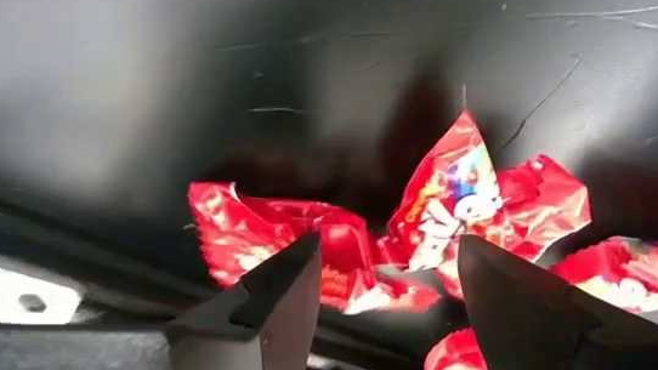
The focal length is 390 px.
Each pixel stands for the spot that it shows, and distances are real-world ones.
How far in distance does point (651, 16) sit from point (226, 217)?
0.122 m

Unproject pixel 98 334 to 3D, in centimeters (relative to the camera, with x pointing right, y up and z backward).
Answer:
(-2.0, -1.3, -3.6)

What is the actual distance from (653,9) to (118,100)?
0.140m

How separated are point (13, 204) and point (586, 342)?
0.536 feet

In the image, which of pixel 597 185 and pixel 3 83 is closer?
pixel 3 83

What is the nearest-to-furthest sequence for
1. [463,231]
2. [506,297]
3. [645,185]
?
1. [506,297]
2. [463,231]
3. [645,185]

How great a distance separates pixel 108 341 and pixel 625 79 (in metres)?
0.130

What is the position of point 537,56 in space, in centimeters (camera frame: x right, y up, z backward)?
(5.5, 3.4, -10.0)

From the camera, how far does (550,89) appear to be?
106 mm

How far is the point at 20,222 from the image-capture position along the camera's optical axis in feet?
0.431

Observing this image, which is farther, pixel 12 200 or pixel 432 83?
pixel 12 200

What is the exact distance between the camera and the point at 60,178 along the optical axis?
0.129 meters

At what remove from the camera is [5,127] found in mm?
116

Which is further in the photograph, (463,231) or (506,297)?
(463,231)

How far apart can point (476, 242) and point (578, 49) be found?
5.8cm

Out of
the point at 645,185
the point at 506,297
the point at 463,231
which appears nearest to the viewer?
the point at 506,297

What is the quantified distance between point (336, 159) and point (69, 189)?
0.087 metres

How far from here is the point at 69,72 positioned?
10.5cm

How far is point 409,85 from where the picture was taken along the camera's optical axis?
106 millimetres

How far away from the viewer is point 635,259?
118 millimetres

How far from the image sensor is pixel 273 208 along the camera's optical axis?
11.3 centimetres

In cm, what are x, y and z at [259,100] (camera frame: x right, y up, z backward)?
(-1.9, 2.3, -11.0)

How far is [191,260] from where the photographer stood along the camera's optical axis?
0.154m
